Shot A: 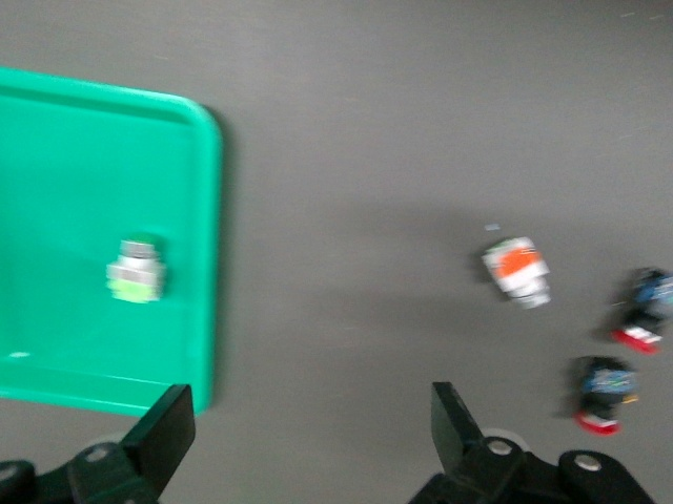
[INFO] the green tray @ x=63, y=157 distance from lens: 14.8 inches
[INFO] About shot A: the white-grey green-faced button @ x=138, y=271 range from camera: 14.9 inches
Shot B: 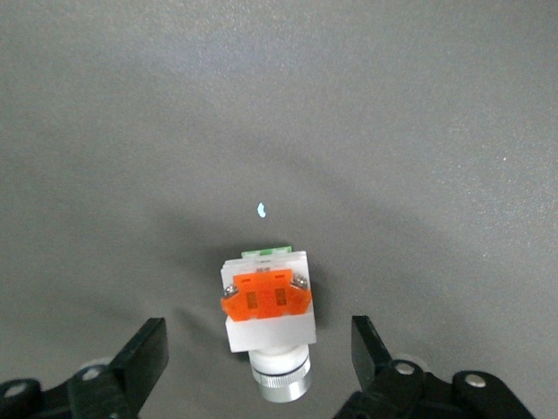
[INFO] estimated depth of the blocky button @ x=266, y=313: 5.4 inches
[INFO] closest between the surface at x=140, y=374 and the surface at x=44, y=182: the surface at x=140, y=374
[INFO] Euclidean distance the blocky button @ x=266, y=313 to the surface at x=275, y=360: 0.9 inches
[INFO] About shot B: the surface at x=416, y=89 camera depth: 5.6 inches
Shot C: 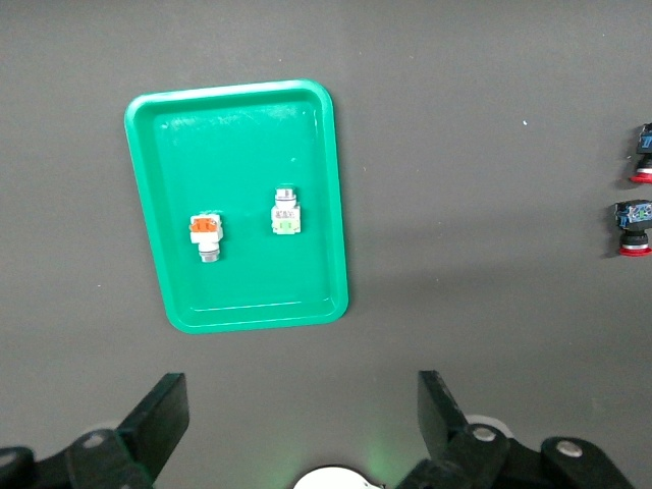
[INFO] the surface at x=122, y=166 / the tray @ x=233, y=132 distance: 6.3 inches
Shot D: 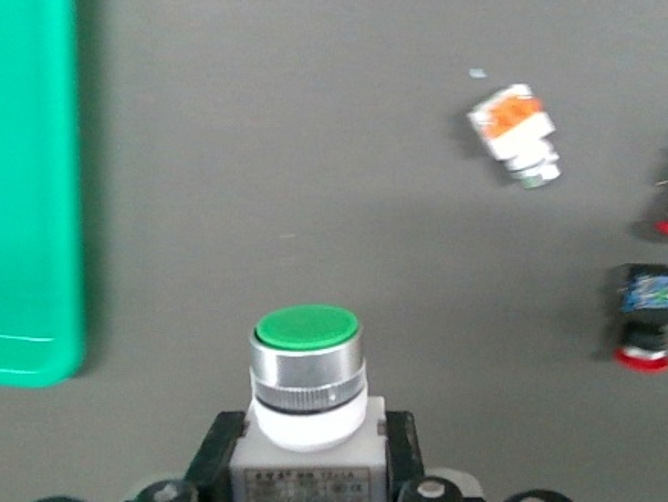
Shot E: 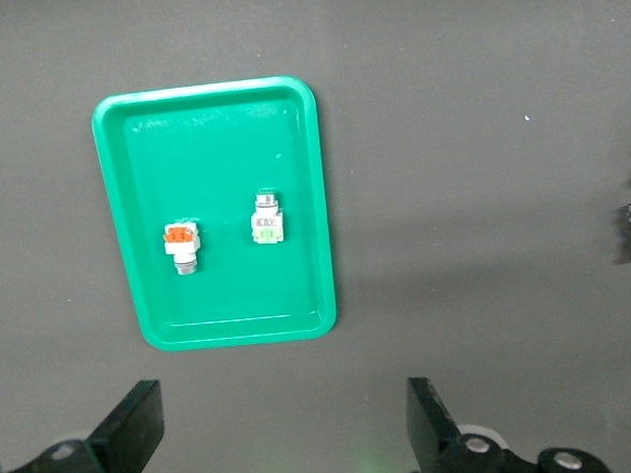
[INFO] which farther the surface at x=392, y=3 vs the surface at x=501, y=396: the surface at x=501, y=396
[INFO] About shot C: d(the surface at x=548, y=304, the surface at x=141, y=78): 25.9 inches
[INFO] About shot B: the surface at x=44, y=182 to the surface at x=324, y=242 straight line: 5.2 inches
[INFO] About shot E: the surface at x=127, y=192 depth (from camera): 20.5 inches
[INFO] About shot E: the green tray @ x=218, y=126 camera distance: 20.3 inches
